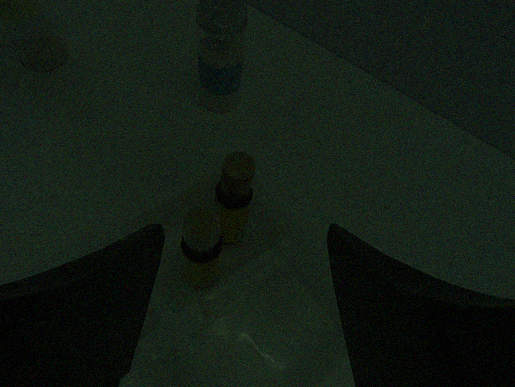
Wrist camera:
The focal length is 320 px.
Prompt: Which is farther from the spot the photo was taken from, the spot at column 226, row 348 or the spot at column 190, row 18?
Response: the spot at column 190, row 18

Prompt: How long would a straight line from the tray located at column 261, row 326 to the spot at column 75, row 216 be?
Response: 26.2cm

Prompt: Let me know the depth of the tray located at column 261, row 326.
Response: 35.8cm

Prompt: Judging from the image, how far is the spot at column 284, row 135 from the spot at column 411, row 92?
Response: 24.7cm

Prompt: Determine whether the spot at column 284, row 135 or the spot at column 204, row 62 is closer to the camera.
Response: the spot at column 204, row 62

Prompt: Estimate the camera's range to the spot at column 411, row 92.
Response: 53.6cm

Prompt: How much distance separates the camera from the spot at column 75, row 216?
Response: 38.4cm

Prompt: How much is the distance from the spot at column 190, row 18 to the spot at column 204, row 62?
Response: 21.4cm

